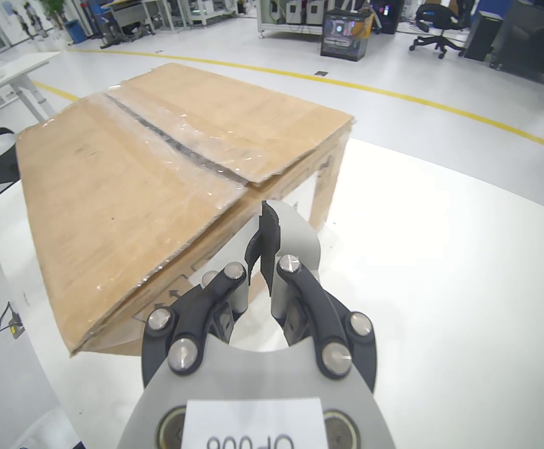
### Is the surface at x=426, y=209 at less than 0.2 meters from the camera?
no

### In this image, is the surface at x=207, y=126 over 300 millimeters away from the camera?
no

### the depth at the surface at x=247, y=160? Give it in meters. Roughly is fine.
0.15 meters

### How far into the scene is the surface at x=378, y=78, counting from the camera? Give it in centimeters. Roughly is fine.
185 centimeters

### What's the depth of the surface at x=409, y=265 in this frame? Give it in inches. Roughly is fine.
10 inches

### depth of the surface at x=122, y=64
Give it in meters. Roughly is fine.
2.41 meters

